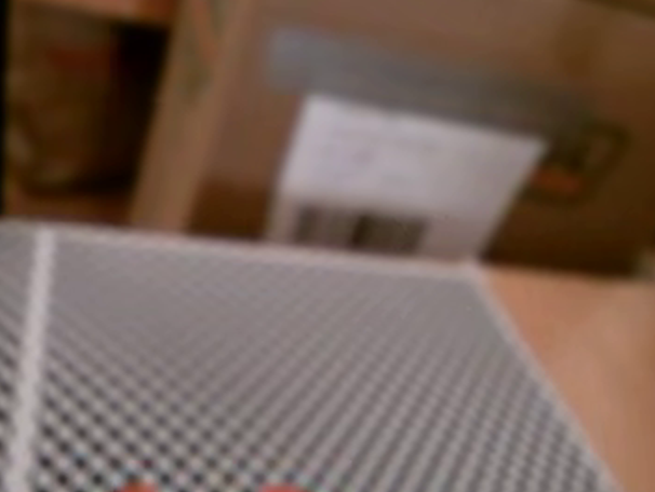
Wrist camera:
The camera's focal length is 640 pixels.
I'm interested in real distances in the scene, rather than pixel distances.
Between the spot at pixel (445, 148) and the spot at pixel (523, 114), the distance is 0.076 m.
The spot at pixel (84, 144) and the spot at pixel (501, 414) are 1.012 m apart.
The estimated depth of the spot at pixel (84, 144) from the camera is 1.164 m.
